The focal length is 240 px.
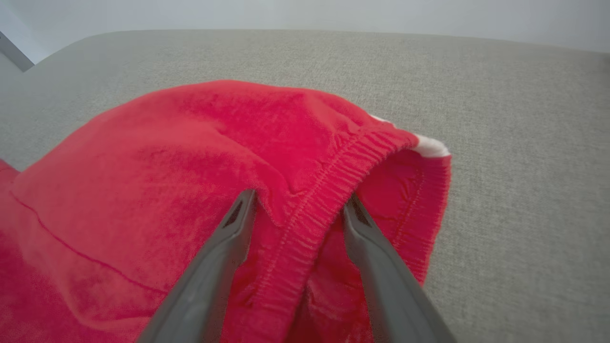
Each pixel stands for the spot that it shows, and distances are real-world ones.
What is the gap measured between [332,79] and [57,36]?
0.963 m

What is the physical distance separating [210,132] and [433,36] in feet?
0.795

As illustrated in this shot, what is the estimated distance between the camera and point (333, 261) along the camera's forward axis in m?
0.102

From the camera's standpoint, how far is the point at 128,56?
0.299 m

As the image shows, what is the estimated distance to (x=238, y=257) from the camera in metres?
0.085

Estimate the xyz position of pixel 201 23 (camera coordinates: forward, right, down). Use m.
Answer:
(0.473, -0.222, -0.348)

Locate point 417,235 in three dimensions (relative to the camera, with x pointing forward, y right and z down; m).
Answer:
(0.108, 0.052, 0.022)

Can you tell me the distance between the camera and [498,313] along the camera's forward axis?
0.304 ft

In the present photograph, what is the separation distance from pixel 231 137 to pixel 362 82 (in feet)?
0.403

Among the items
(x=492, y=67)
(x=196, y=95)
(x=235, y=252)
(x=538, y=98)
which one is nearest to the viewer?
(x=235, y=252)

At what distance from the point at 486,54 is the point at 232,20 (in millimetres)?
451

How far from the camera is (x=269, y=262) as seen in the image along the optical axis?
0.318ft

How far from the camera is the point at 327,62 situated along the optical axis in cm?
21.5

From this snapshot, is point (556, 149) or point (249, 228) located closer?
point (249, 228)

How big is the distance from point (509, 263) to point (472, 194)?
0.037 meters

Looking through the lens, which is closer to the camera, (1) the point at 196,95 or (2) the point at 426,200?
(2) the point at 426,200

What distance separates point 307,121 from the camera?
117mm

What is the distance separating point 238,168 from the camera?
11.0 centimetres

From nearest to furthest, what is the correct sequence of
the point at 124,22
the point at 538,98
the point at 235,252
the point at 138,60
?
the point at 235,252
the point at 538,98
the point at 138,60
the point at 124,22

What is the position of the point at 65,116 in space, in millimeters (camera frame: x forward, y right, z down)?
(228, -255, -77)

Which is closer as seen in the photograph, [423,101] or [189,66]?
[423,101]

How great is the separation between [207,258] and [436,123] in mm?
155

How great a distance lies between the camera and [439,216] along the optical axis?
108mm
